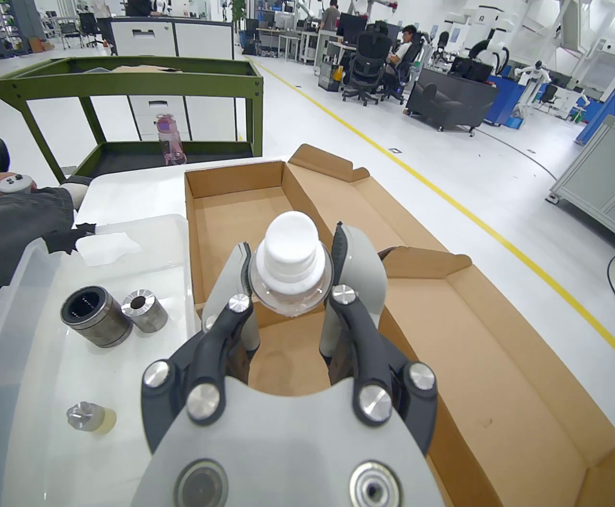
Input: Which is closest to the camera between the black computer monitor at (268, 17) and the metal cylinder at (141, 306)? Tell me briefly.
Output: The metal cylinder is closest.
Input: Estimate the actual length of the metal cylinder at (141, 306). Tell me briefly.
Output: 0.061m or so.
